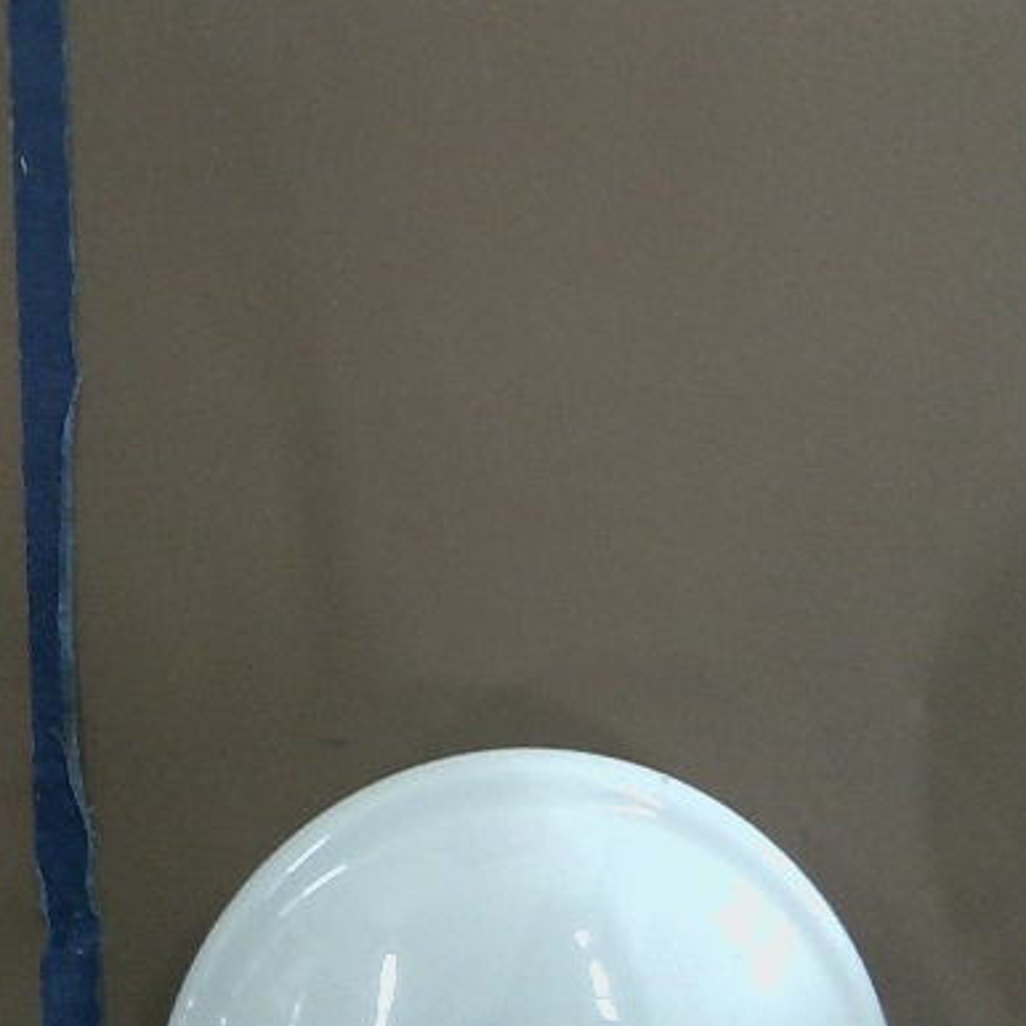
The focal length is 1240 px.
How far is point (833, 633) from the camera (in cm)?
20.1
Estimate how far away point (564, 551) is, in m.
0.200
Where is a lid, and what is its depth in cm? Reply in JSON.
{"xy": [519, 960], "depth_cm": 18.4}
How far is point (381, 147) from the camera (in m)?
0.204
